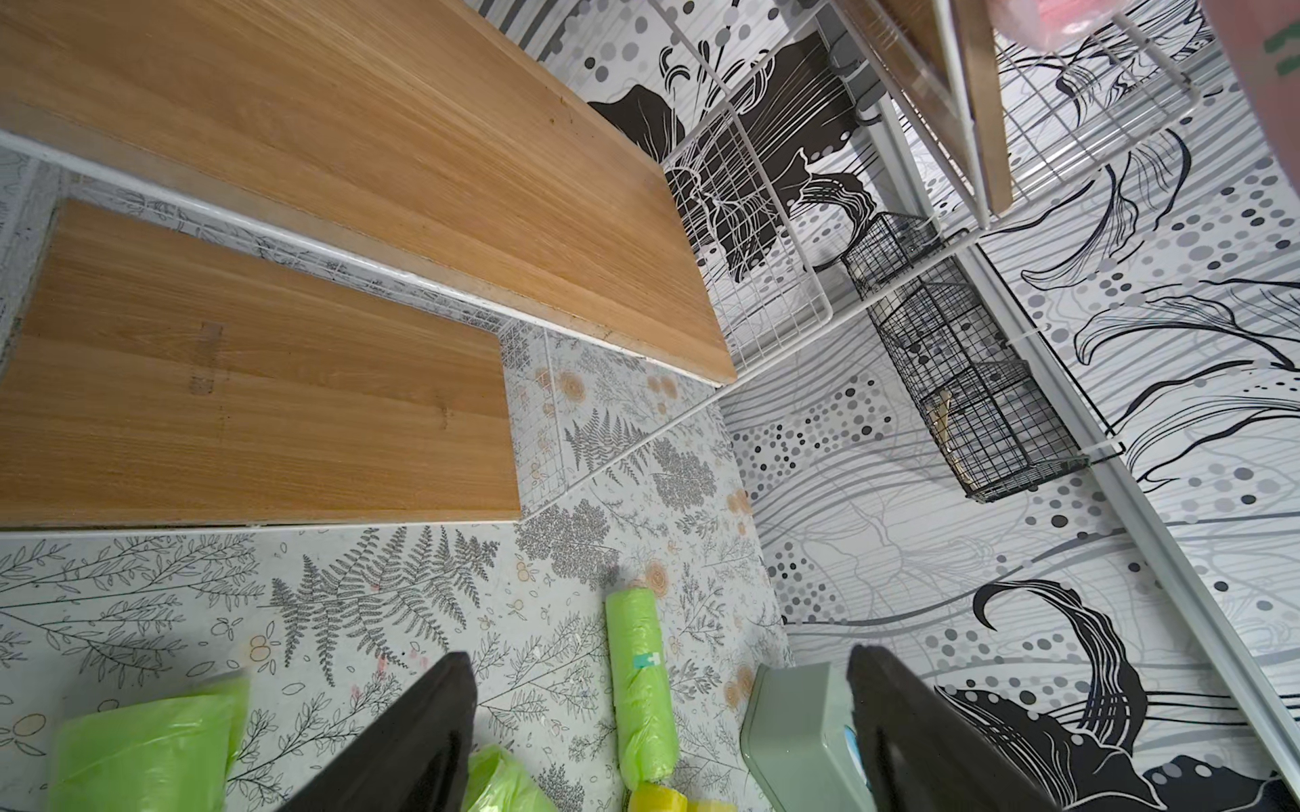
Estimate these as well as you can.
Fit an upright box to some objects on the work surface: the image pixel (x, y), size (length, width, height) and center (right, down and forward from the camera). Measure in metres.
- green plastic bag: [648, 739]; [0.141, 0.038, 0.044]; [-0.019, 0.237, 0.420] m

